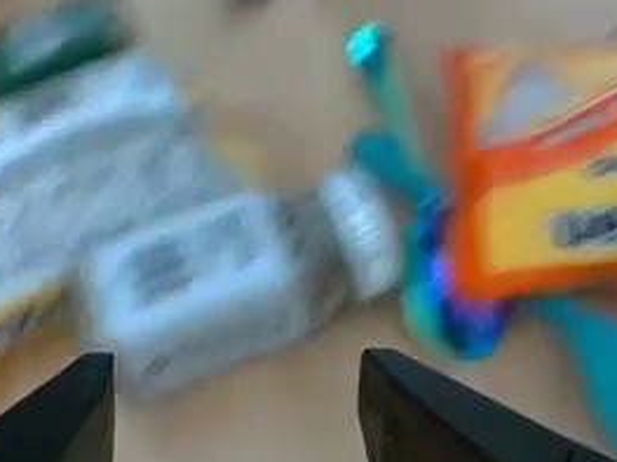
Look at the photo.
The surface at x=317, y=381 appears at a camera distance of 26.5 centimetres.
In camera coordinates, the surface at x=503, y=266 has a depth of 25.4 centimetres.
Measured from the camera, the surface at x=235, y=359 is 26.4 centimetres away.
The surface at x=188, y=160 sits 28.7 centimetres from the camera.
